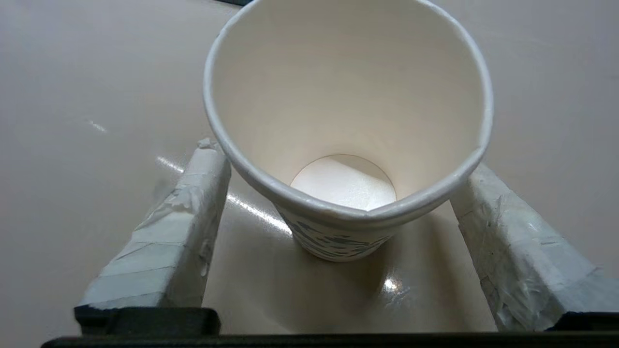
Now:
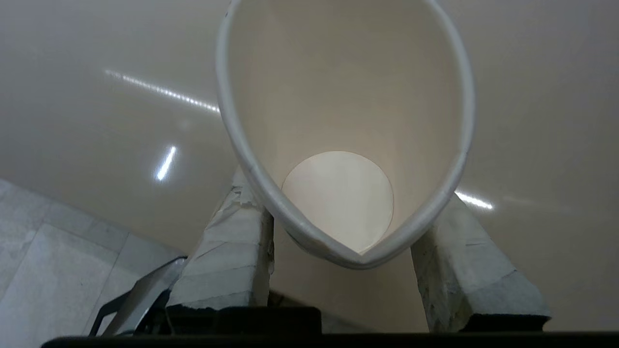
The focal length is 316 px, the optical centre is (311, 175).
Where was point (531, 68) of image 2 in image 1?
out of view
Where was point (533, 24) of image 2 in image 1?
out of view
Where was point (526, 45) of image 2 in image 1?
out of view
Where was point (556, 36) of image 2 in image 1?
out of view
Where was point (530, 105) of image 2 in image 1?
out of view
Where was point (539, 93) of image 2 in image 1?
out of view
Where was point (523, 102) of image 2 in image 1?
out of view
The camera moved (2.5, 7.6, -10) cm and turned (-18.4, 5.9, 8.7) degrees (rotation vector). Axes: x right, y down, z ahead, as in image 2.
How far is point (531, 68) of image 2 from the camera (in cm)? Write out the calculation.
Match in image 1: out of view, so can't triangulate
Estimated depth ≈ 33.8 cm
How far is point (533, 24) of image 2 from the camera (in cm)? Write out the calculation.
Match in image 1: out of view, so can't triangulate
Estimated depth ≈ 33.7 cm
